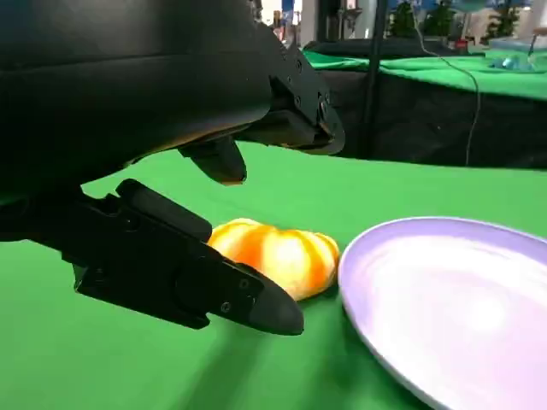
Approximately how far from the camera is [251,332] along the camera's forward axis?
218 millimetres

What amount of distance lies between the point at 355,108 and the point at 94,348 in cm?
73.4

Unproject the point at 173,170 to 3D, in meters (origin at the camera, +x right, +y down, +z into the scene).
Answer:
(-0.152, -0.052, 0.487)

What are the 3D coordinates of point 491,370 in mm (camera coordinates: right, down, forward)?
(121, 93, 188)

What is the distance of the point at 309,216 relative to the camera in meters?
0.356

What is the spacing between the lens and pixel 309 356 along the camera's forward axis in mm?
200

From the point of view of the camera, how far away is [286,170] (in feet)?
1.569

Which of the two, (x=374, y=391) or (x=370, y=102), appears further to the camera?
(x=370, y=102)

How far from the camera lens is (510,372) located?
186mm

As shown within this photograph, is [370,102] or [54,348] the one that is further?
[370,102]

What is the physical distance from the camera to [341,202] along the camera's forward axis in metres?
0.387

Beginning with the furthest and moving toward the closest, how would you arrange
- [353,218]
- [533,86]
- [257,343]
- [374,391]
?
[533,86] → [353,218] → [257,343] → [374,391]

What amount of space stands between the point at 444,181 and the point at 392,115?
0.395 metres

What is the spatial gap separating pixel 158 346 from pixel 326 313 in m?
0.111

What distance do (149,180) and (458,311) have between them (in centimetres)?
39.0

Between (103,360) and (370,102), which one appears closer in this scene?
(103,360)

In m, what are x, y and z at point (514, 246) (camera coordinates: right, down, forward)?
(0.197, 0.034, 0.278)

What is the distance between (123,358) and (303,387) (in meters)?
0.109

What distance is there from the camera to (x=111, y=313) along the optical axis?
0.772 ft

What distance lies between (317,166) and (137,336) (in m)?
0.342

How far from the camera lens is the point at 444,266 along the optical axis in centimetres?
27.1

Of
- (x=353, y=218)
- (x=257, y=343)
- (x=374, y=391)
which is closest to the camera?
(x=374, y=391)

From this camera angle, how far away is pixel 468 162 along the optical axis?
772 millimetres
